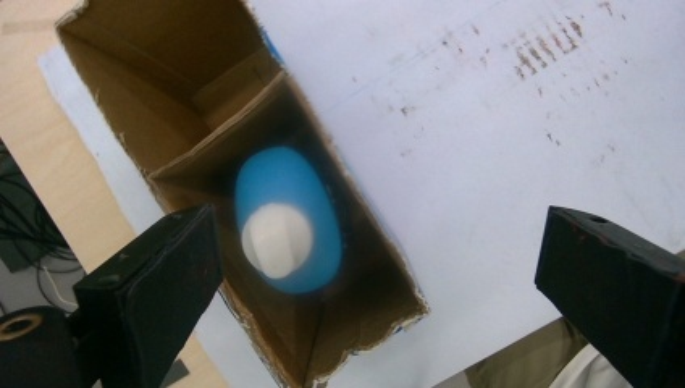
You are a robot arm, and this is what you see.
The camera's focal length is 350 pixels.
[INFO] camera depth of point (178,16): 270 mm
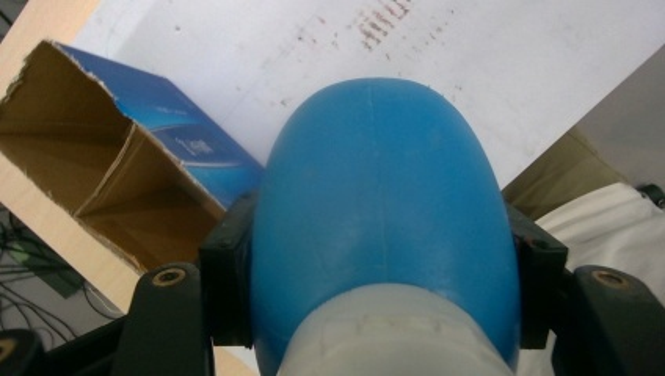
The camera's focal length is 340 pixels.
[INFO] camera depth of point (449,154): 81 mm
